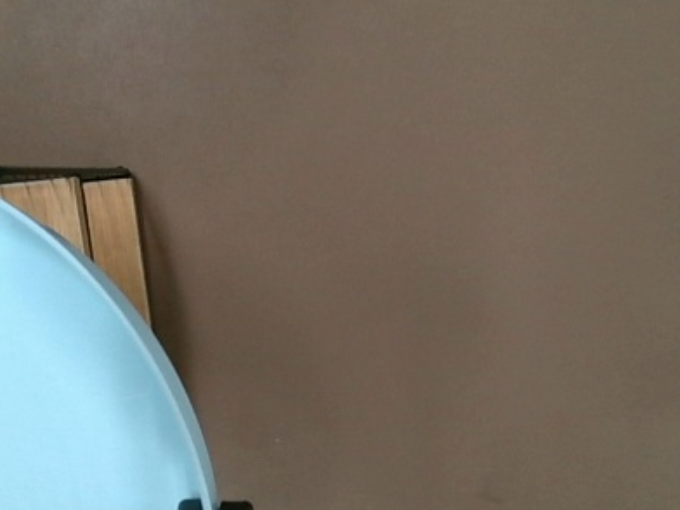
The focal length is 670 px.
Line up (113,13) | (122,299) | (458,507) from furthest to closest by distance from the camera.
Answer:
(458,507)
(113,13)
(122,299)

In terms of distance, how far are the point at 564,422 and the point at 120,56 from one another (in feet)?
1.38

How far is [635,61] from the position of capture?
19.68 inches

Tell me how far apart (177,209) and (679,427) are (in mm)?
411

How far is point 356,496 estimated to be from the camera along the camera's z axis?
512mm

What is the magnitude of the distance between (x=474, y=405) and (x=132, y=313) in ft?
1.33

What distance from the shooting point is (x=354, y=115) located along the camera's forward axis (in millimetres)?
481

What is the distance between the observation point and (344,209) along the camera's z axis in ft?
1.60

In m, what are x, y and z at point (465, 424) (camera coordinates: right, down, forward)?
(0.094, 0.128, 0.514)

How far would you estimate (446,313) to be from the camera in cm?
50.7

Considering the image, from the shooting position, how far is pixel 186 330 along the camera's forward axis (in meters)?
0.48

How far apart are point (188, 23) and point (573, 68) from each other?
0.883 feet

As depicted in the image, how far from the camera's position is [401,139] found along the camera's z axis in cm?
48.8

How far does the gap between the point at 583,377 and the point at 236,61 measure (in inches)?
13.52

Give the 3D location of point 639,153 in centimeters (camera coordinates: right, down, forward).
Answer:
(21.1, -7.2, 51.0)

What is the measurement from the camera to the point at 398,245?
0.50 m

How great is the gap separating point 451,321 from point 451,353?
23mm

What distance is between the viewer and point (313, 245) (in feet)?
1.61

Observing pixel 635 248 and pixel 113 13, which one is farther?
pixel 635 248

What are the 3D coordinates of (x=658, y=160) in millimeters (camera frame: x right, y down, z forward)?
(226, -67, 512)

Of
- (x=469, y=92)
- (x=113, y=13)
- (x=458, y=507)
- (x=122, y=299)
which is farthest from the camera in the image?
(x=458, y=507)

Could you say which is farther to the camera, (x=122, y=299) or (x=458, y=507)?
(x=458, y=507)

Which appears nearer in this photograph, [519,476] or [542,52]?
[542,52]
